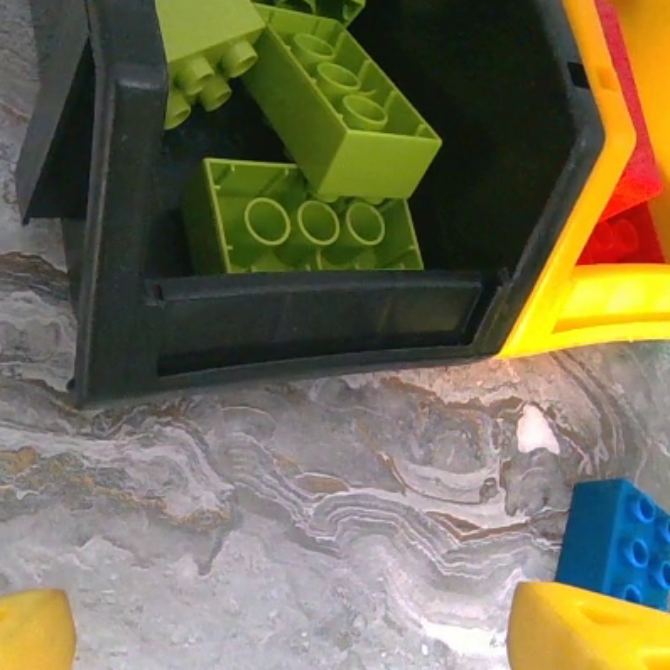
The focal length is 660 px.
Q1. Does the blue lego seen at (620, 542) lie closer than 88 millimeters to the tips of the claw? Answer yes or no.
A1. no

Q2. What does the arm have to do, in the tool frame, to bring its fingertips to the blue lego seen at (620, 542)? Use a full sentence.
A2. Measured from the fingertips in the gripper's frame, the blue lego seen at (620, 542) lies 10.9 centimeters to the right, 7.1 centimeters down and 10.3 centimeters forward.

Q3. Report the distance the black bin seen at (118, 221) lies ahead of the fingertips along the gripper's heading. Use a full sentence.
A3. Only counting the approach direction, the black bin seen at (118, 221) is forward of the fingertip plane by 4.0 centimeters.

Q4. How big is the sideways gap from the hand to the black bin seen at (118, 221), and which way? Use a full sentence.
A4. To line the gripper up with the black bin seen at (118, 221), it needs to move 2.8 centimeters to the left.

